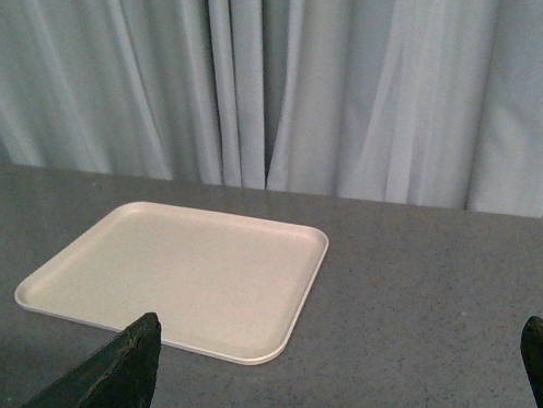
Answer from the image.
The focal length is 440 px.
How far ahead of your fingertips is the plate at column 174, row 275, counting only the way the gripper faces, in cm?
Something like 33.5 centimetres.

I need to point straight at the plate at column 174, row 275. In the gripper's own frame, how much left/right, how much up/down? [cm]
It's 16.2 centimetres left and 23.0 centimetres down.

